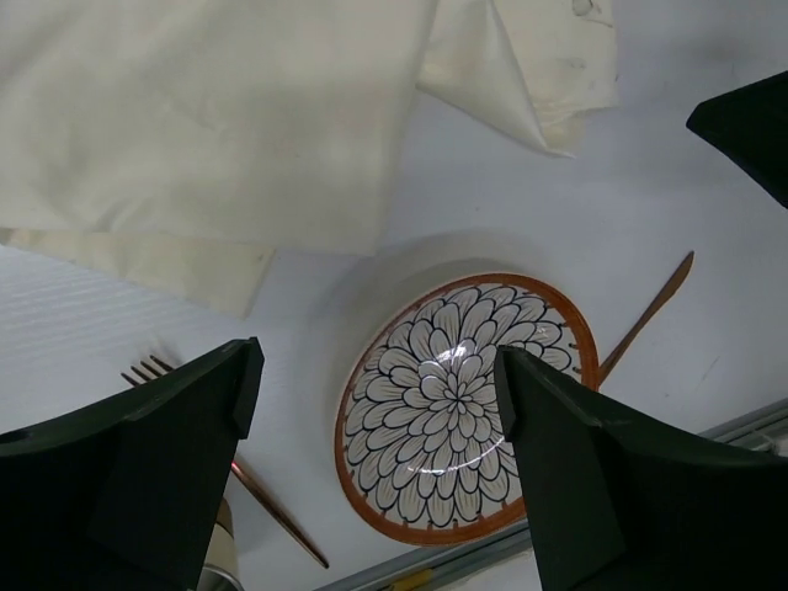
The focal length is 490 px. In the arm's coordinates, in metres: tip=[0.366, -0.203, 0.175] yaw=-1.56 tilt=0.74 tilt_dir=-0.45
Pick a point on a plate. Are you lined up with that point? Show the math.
Plate: pixel (462, 408)
Going straight down, the gripper lands at: (288, 270)
Gap right in the image ≈ 0.123 m
Gap up in the image ≈ -0.109 m
Image right, in the arm's axes = (cos(yaw), sin(yaw)) = (cos(-1.56), sin(-1.56)) = (0.011, -1.000)
Image up, in the arm's axes = (-sin(yaw), cos(yaw)) = (1.000, 0.011)
Move = gap right * image right + gap up * image up = 0.123 * (0.011, -1.000) + (-0.109) * (1.000, 0.011) = (-0.108, -0.124) m
Goal = tip + move = (0.366, -0.203) + (-0.108, -0.124) = (0.258, -0.327) m
Length of the move = sqrt((-0.108)^2 + (-0.124)^2) = 0.164 m
Lined up (within 0.02 m)? 0.164 >= 0.02, so no
